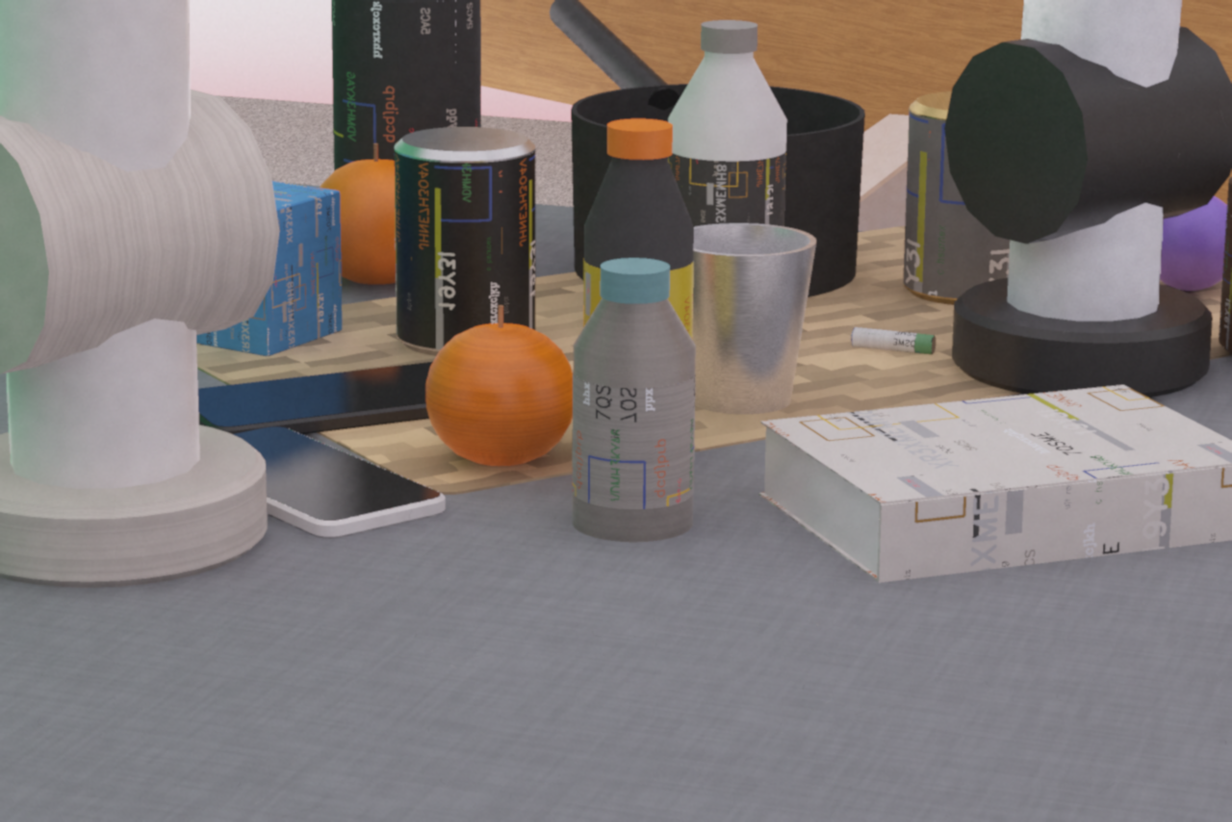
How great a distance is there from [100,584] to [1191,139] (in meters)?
0.610

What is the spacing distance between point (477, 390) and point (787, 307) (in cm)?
18.6

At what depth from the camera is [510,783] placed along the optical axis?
1.101 metres

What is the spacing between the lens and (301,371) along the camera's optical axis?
1.615m

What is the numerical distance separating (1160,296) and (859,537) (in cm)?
37.5

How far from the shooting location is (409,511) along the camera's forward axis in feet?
4.524

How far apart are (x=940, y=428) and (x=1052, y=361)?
18.3cm

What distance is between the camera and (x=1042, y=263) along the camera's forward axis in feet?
5.214

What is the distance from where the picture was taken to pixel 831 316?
173.4 cm

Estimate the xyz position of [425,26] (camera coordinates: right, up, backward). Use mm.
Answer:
(-110, 222, -1809)

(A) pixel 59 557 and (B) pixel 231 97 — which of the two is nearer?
(A) pixel 59 557

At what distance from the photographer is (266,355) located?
164.1 cm

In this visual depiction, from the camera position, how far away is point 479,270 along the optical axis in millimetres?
1626

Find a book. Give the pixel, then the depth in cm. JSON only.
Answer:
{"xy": [1001, 481], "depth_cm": 133.0}

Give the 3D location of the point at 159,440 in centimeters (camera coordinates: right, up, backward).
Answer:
(-19.2, -1.2, -131.5)

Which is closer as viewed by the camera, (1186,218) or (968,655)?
(968,655)

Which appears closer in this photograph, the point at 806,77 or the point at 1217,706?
the point at 1217,706

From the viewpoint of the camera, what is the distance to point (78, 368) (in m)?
1.295

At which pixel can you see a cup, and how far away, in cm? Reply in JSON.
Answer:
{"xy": [748, 314], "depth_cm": 152.4}
